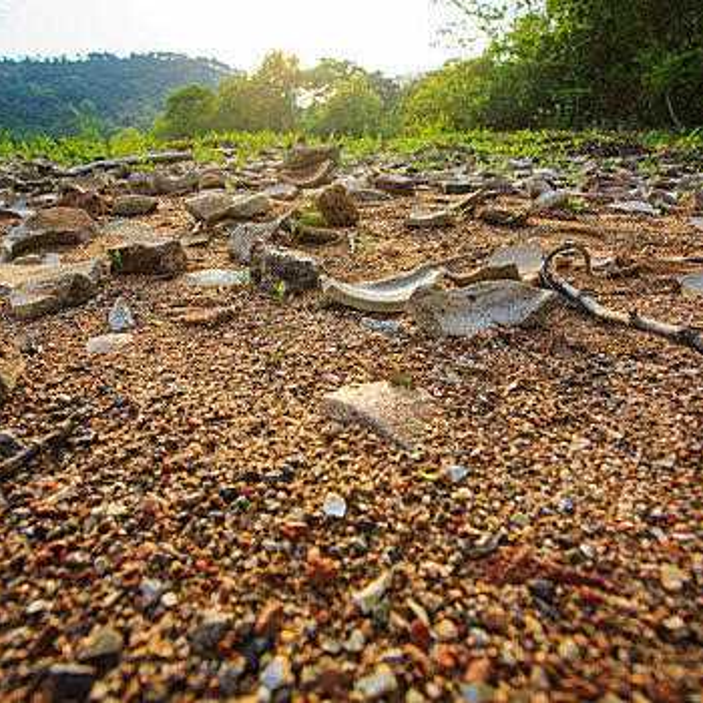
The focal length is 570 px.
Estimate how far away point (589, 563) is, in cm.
19.6
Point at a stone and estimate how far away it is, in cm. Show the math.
Position in the image: (479, 308)
Endpoints: (408, 312), (559, 302)
Apparent size = sqrt((559 - 408)**2 + (312 - 302)**2) = 151 px
Real size ~ 8.9 cm
Distance from the camera = focal length * real size / apparent size = 570 * 8.9 / 151 = 33.6 cm
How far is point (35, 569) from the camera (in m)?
0.194
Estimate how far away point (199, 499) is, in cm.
21.9
